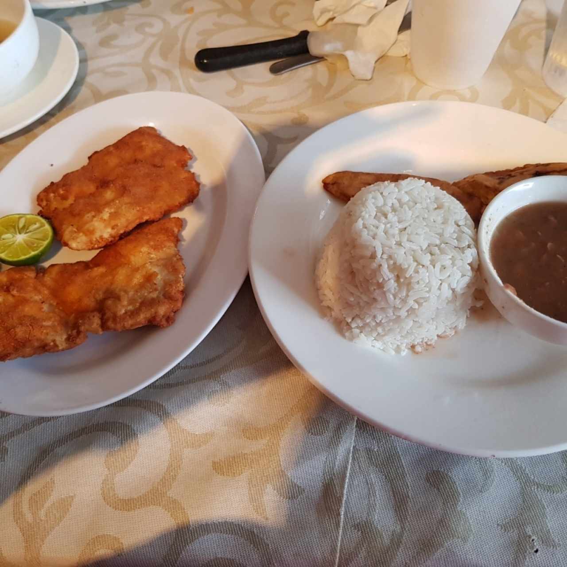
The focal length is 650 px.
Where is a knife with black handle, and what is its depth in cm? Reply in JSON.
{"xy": [250, 53], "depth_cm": 56.5}
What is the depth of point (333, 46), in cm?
55.9
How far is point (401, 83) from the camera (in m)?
0.556
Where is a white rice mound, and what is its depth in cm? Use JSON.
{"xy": [400, 266], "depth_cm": 39.9}
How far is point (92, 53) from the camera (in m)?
0.599
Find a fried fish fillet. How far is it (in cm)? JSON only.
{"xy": [119, 190], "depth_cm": 48.3}
